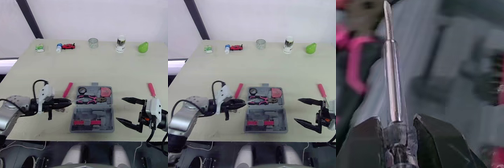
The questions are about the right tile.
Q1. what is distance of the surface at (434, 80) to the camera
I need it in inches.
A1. Approx. 8.3 inches.

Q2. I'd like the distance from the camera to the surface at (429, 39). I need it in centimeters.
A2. Approx. 22.7 centimeters.

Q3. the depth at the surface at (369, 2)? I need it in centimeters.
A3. Approx. 23.5 centimeters.

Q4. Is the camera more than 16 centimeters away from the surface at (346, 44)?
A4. Yes.

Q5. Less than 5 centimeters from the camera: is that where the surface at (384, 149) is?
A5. No.

